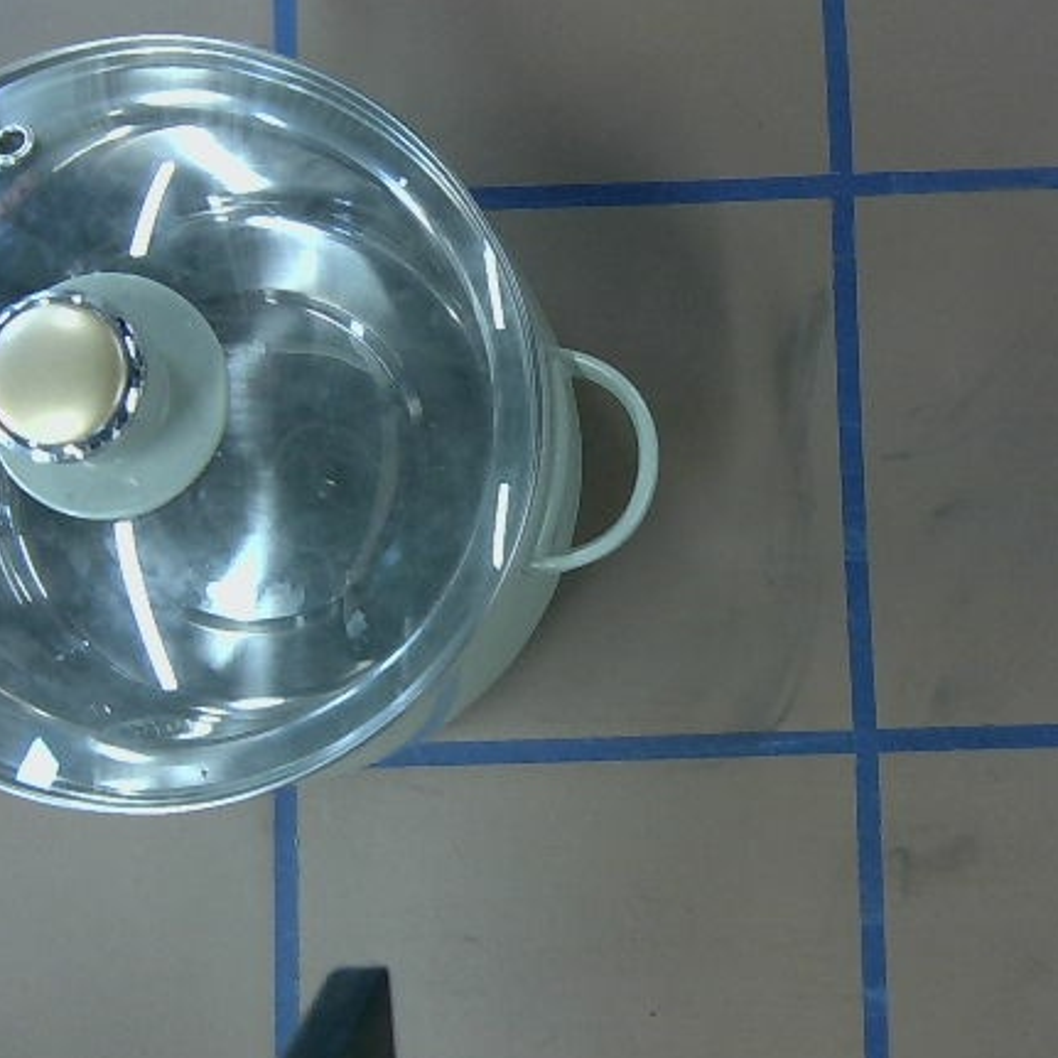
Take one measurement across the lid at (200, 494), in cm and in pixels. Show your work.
Actual size ≈ 23.8 cm
Endpoints: (200, 40), (200, 803)
Apparent size = 803 − 40 = 763 px
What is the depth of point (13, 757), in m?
0.347
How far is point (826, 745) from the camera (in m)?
0.472
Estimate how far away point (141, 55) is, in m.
0.358
